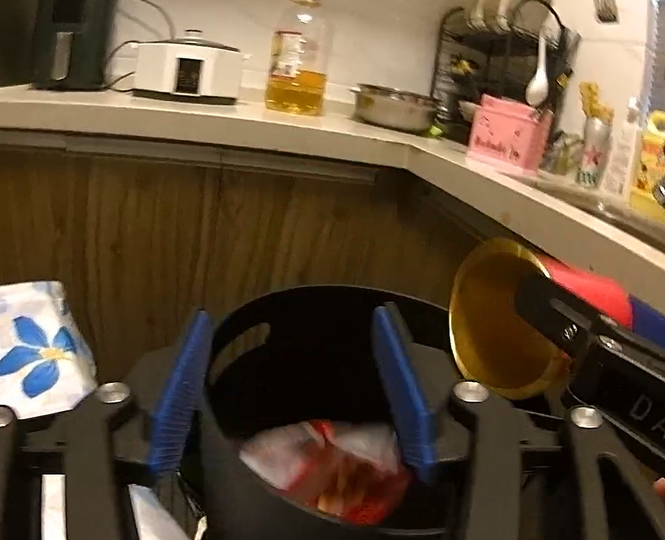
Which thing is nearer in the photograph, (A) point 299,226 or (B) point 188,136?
(B) point 188,136

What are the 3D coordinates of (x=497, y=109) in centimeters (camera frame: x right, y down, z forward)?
(33.5, -30.6, 71.7)

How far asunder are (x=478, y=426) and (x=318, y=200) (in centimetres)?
70.0

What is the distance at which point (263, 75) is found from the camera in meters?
1.100

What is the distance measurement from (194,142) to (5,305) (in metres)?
0.436

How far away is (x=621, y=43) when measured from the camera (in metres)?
0.740

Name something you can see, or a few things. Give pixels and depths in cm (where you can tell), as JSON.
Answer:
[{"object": "black bin", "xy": [245, 519], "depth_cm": 17.3}, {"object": "red bag", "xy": [332, 472]}]

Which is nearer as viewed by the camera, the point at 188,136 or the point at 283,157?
the point at 188,136

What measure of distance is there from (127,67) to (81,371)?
1012mm

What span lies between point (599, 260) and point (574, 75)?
0.914 metres

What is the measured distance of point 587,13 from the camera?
823mm

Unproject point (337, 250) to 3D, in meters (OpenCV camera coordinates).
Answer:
(0.010, -0.039, 0.814)

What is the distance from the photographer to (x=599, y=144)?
81.0 centimetres

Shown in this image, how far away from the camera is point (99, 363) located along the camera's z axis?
0.786 metres

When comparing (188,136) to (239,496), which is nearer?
(239,496)

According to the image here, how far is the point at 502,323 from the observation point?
0.631ft

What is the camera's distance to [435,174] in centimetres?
63.8

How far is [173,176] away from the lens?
658mm
